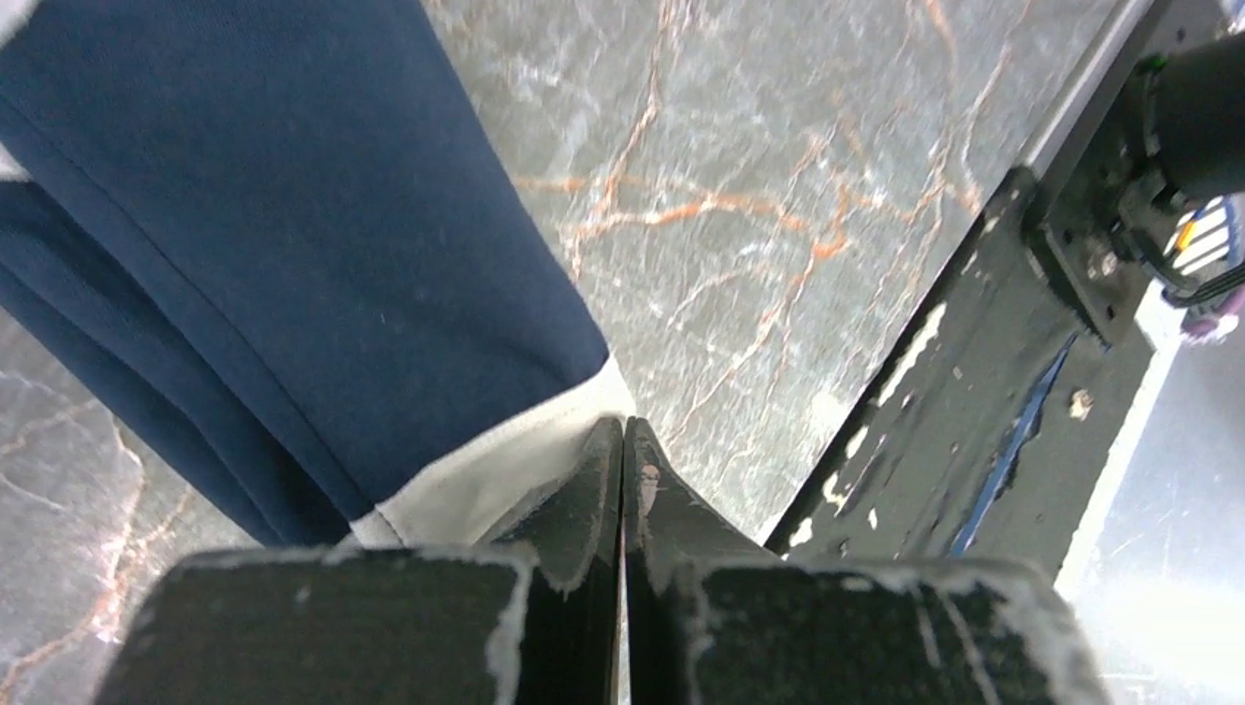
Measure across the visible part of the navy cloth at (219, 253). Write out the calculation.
Physical size ≈ 8.7 cm
Endpoints: (50, 347), (473, 114)
Size in pixels = √((473 − 50)² + (347 − 114)²) = 483 px
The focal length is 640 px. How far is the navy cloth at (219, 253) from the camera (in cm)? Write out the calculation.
Depth = focal length × physical size ÷ size in pixels = 640 × 8.7 ÷ 483 = 11.5 cm
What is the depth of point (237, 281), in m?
0.113
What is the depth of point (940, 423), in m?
0.213
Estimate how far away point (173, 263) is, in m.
0.108
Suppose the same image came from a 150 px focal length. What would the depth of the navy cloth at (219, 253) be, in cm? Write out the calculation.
Depth = focal length × physical size ÷ size in pixels = 150 × 8.7 ÷ 483 = 2.7 cm
